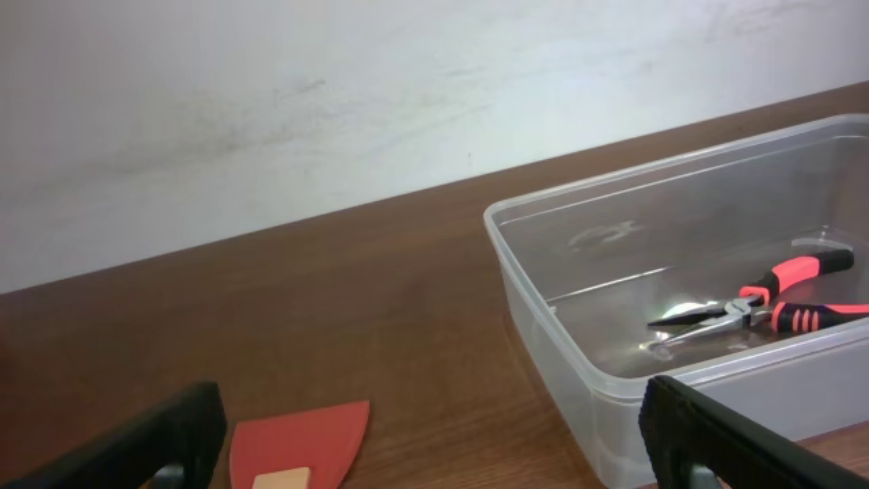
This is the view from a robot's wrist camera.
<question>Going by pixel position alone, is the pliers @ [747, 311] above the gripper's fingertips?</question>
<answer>yes</answer>
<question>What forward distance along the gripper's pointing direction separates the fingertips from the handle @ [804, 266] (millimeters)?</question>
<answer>217 mm</answer>
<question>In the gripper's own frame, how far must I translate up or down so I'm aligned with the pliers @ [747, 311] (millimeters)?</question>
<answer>down 105 mm</answer>
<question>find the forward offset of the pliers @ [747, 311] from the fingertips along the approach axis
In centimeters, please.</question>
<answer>18.6 cm</answer>
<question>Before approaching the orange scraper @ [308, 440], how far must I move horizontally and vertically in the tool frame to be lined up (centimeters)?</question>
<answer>left 8.4 cm, down 17.1 cm</answer>
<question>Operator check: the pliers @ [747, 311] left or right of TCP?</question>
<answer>right</answer>
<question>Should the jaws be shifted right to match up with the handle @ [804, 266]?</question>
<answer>yes</answer>
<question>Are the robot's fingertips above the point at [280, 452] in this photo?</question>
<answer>yes</answer>
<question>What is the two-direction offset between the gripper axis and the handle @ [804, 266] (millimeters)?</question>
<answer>right 276 mm, down 86 mm</answer>
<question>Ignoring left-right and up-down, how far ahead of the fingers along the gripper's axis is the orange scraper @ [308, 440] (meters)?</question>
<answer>0.133 m</answer>
